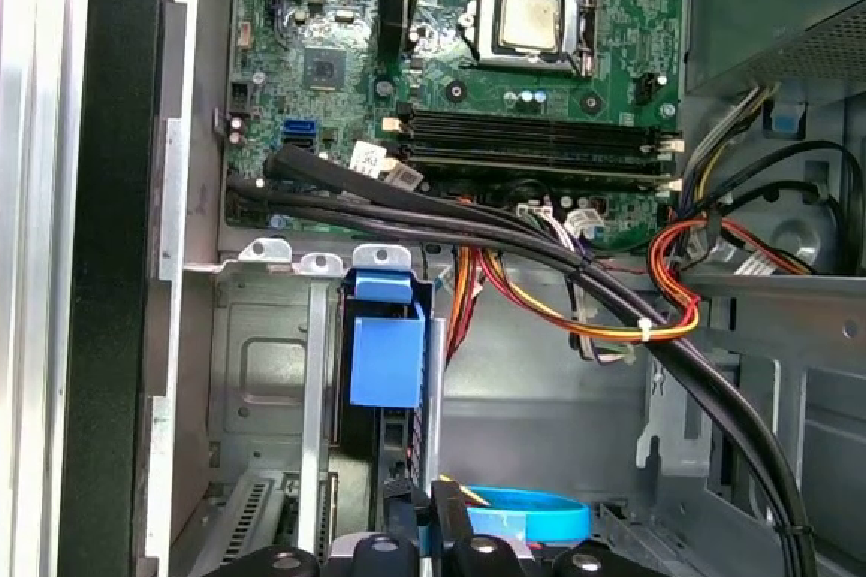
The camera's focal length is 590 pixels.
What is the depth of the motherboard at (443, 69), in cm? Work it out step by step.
True size: about 24.5 cm
Edges: (231, 64), (679, 76)
Size in the image = sqrt((679 - 231)^2 + (76 - 64)^2) = 448 px
Distance from the camera = focal length * true size / size in the image = 590 * 24.5 / 448 = 32.3 cm
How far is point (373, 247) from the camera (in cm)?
17.3
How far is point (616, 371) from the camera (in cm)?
34.1
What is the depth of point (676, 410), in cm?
28.2
